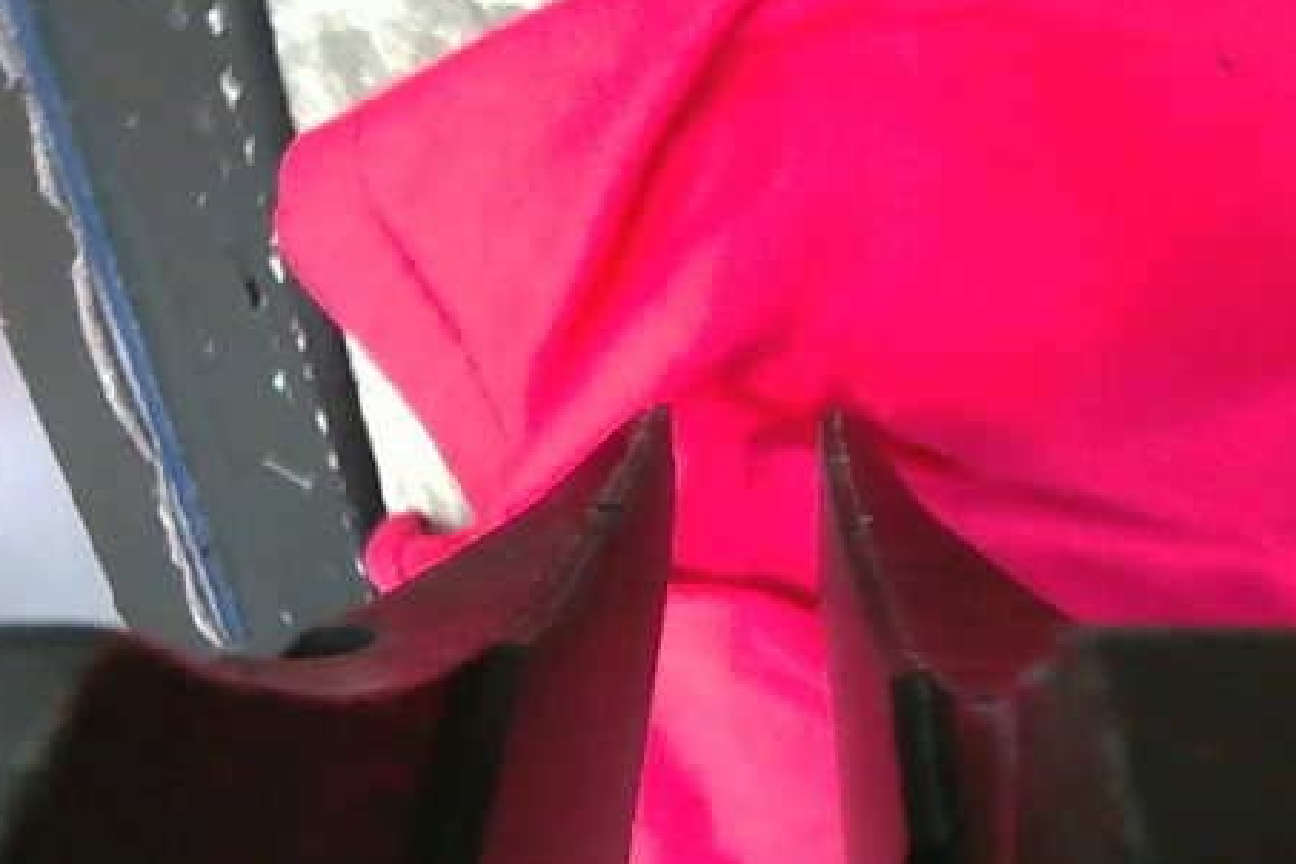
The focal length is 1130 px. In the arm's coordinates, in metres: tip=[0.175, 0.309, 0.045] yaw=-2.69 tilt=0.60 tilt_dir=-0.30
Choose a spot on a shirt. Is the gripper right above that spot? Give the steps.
Shirt: at (1131, 193)
Going straight down, the gripper lands at: (797, 378)
Error right in the image ≈ 0.042 m
Error up in the image ≈ 0.035 m
Image right, in the arm's axes = (cos(yaw), sin(yaw)) = (cos(-2.69), sin(-2.69)) = (-0.900, -0.436)
Image up, in the arm's axes = (-sin(yaw), cos(yaw)) = (0.436, -0.900)
Move = error right · image right + error up · image up = 0.042 · (-0.900, -0.436) + 0.035 · (0.436, -0.900) = (-0.023, -0.050) m
New position = tip + move = (0.175, 0.309) + (-0.023, -0.050) = (0.152, 0.259) m
Length of the move = √((-0.023)² + (-0.050)²) = 0.055 m
Lined up (within 0.02 m)? 0.055 ≥ 0.02, so no
